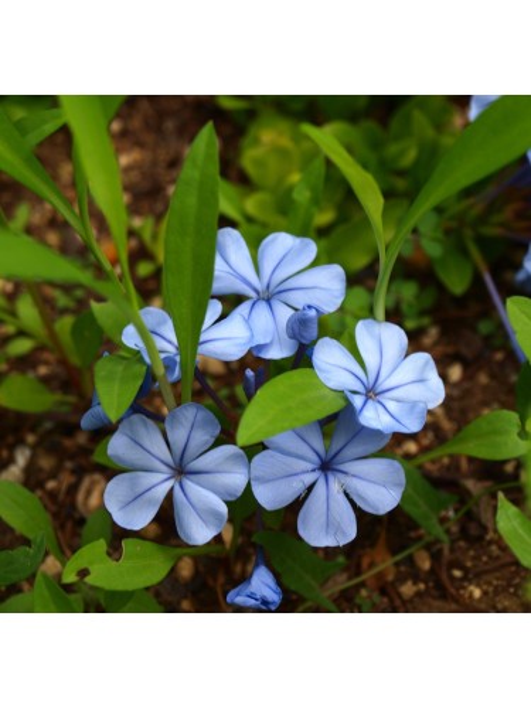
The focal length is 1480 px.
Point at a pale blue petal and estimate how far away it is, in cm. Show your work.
Position in the image: (390, 414)
Edge pixels: (347, 397), (425, 421)
Apparent span = √((425 - 347)² + (421 - 397)²) = 82 px
Physical span ≈ 1.8 cm
Depth = focal length × physical span / apparent span = 1480 × 1.8 / 82 = 32.5 cm
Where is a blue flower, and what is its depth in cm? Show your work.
Position in the image: (327, 477)
Edge pixels: (251, 476), (404, 479)
Apparent span = √((404 - 251)² + (479 - 476)²) = 153 px
Physical span ≈ 3.4 cm
Depth = focal length × physical span / apparent span = 1480 × 3.4 / 153 = 32.9 cm
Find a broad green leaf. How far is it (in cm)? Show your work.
Position in the image: (191, 248)
Edge pixels: (183, 401), (208, 123)
Apparent span = √((208 - 183)² + (401 - 123)²) = 279 px
Physical span ≈ 6.2 cm
Depth = focal length × physical span / apparent span = 1480 × 6.2 / 279 = 32.9 cm
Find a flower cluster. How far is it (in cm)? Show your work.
Position in the image: (290, 452)
Edge pixels: (177, 531), (344, 276)
Apparent span = √((344 - 177)² + (531 - 276)²) = 305 px
Physical span ≈ 6.9 cm
Depth = focal length × physical span / apparent span = 1480 × 6.9 / 305 = 33.5 cm
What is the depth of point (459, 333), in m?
0.449
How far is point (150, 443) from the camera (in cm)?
33.2
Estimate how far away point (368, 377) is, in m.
0.328
